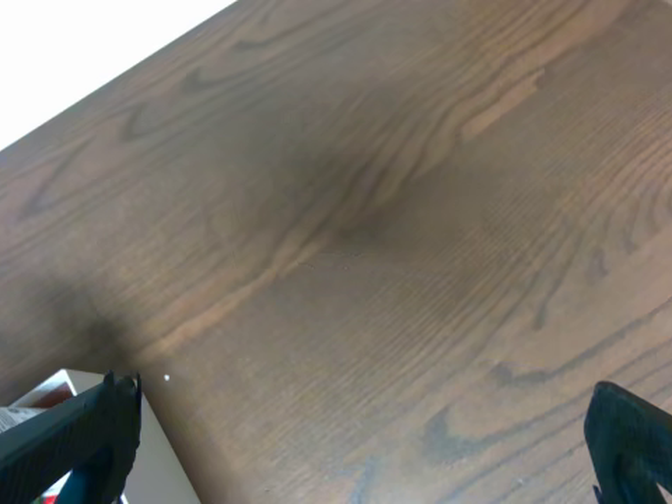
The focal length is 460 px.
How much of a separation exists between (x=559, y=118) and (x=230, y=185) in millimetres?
342

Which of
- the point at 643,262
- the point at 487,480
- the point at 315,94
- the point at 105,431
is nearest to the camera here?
the point at 105,431

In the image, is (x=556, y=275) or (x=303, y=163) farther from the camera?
(x=303, y=163)

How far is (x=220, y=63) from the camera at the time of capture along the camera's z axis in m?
0.546

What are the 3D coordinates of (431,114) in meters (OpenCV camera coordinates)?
(0.101, -0.144, 0.469)

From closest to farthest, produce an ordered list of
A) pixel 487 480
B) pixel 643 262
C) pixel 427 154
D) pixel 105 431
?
pixel 105 431 < pixel 487 480 < pixel 643 262 < pixel 427 154

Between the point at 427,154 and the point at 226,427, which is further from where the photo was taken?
the point at 427,154

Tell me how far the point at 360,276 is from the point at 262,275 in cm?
9.4

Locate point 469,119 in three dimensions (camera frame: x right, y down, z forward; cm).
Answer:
(13.8, -13.6, 45.9)

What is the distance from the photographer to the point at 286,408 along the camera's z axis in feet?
1.282

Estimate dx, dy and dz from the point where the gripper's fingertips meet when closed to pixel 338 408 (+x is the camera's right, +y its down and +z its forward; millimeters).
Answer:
(-3, 97, 288)

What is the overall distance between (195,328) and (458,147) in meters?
0.310

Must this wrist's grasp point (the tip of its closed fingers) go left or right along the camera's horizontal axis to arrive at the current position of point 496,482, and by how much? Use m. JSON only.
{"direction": "right", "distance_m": 0.118}

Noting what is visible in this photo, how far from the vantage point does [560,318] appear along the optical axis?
374 millimetres

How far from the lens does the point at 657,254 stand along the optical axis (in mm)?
378

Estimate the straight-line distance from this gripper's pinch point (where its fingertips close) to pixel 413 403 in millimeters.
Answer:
299

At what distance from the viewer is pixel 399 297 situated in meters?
0.406

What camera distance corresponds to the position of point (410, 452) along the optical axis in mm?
360

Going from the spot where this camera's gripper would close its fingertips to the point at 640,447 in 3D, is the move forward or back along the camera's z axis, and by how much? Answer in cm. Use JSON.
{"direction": "back", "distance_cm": 2.0}

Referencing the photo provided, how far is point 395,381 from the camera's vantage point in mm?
382

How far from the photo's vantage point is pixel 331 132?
0.483 meters

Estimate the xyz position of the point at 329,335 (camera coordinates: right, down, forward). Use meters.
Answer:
(-0.005, 0.074, 0.406)

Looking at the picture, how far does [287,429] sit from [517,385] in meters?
0.194

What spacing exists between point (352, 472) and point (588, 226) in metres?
0.296

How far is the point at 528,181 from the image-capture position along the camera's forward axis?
42.3 centimetres

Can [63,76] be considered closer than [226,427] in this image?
No

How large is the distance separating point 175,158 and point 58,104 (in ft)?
0.593
